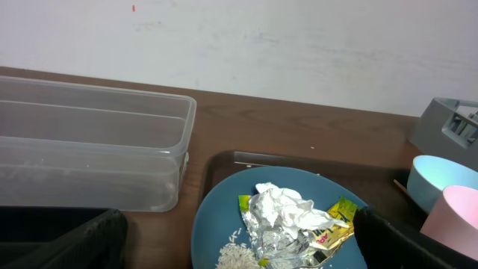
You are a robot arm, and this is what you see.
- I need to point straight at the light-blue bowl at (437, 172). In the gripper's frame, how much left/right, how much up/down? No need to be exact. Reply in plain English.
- You'd move 12 in right and 6 in down.
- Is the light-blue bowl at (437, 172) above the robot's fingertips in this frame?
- Yes.
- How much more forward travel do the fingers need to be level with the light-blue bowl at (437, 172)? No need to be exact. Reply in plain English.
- 10 in along the approach axis.
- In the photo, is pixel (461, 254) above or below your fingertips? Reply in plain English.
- In the photo, pixel (461, 254) is below the fingertips.
